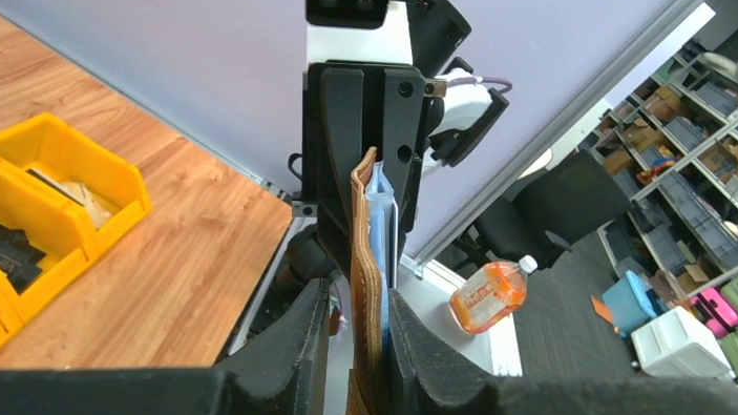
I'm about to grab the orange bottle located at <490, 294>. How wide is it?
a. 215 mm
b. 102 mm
b
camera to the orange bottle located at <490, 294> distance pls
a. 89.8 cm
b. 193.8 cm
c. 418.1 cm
a
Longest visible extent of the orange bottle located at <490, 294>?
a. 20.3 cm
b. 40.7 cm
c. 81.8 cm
a
